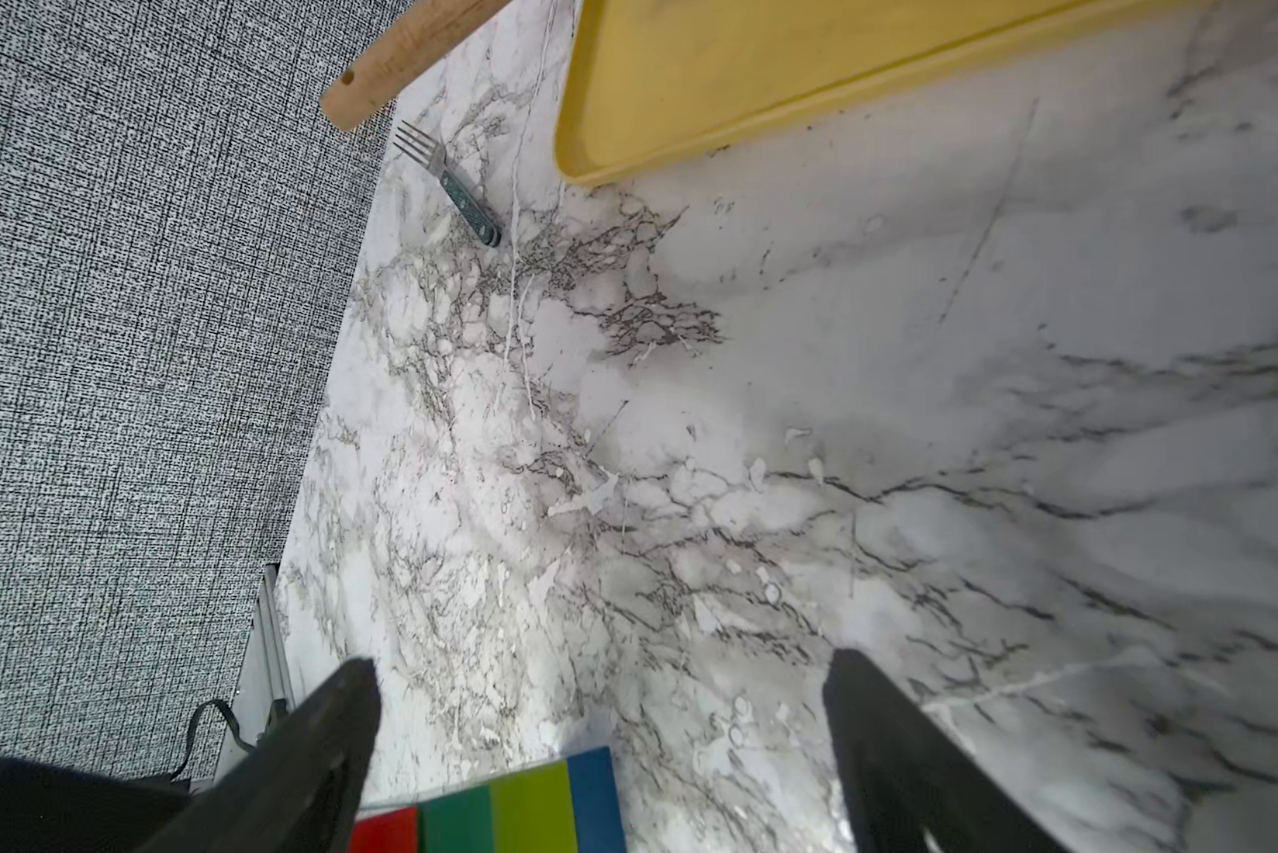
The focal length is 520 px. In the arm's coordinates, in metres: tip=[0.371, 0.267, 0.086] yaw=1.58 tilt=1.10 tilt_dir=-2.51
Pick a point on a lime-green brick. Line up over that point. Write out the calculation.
Lime-green brick: pixel (532, 797)
Spot straight below the gripper: (812, 661)
Gap right in the picture ~ -0.081 m
Gap up in the picture ~ -0.041 m
Picture right, in the arm's axes = (cos(yaw), sin(yaw)) = (cos(1.58), sin(1.58)) = (-0.009, 1.000)
Picture up, in the arm's axes = (-sin(yaw), cos(yaw)) = (-1.000, -0.009)
Move = gap right * picture right + gap up * picture up = -0.081 * (-0.009, 1.000) + (-0.041) * (-1.000, -0.009) = (0.042, -0.081) m
New position = tip + move = (0.371, 0.267) + (0.042, -0.081) = (0.413, 0.186) m
Length of the move = sqrt(0.042**2 + (-0.081)**2) = 0.091 m
Already lined up (within 0.02 m)? 0.091 >= 0.02, so no
